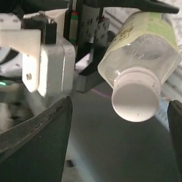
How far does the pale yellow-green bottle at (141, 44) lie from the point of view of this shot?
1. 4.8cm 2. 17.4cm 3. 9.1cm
2
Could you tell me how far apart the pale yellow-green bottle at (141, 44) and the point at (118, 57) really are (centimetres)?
2.0cm
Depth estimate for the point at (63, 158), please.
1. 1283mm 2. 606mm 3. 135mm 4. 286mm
3
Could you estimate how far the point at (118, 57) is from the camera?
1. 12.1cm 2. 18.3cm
2
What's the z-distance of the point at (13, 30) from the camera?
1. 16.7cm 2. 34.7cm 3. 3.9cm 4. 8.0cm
1
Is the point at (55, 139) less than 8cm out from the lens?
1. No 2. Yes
1
